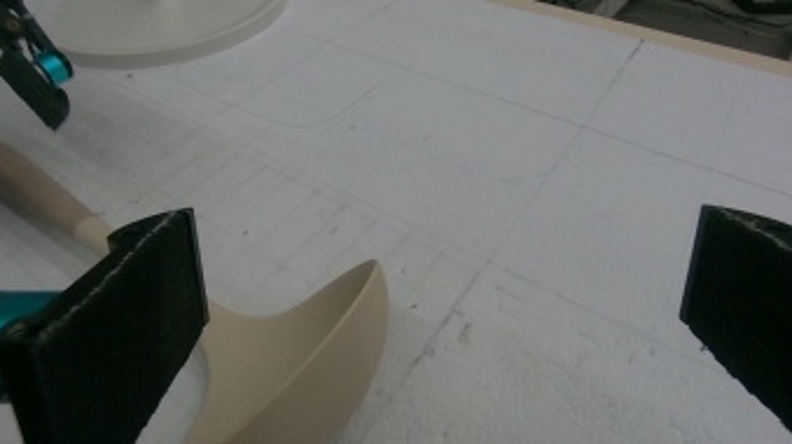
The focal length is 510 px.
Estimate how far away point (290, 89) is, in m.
0.347
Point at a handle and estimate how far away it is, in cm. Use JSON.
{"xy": [1, 164], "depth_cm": 27.3}
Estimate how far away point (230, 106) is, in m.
0.335
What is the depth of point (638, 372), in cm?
19.6
